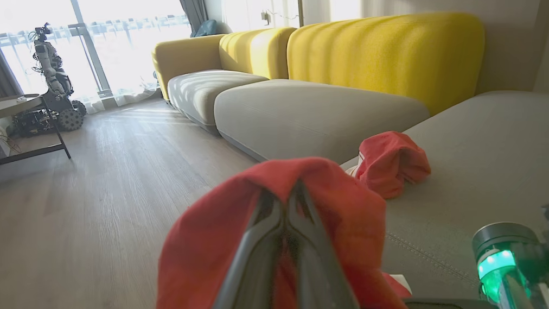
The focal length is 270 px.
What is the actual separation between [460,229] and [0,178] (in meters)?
2.63

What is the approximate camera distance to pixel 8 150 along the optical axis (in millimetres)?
2233

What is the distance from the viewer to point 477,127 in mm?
741

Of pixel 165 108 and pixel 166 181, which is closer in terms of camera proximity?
pixel 166 181

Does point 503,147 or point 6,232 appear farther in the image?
point 6,232

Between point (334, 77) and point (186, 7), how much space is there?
9.639 ft

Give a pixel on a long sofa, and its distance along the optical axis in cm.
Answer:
(380, 57), 125.5 cm

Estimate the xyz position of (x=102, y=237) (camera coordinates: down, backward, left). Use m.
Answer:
(0.346, -1.133, 0.716)

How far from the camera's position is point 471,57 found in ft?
3.57

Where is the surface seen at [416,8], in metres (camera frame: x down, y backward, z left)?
(-0.788, -1.351, -0.765)

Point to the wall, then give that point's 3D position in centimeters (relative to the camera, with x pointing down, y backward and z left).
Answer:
(513,24), at (-56.2, -103.5, -103.1)

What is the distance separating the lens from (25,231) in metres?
1.25

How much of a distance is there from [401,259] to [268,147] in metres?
0.88

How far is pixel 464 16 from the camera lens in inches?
41.68

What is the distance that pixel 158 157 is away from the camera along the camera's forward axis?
6.001 feet

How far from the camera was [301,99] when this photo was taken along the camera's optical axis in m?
1.22

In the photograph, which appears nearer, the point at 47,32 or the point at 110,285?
the point at 110,285

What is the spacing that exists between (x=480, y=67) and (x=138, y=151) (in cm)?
215.6

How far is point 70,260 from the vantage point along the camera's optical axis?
3.372 ft
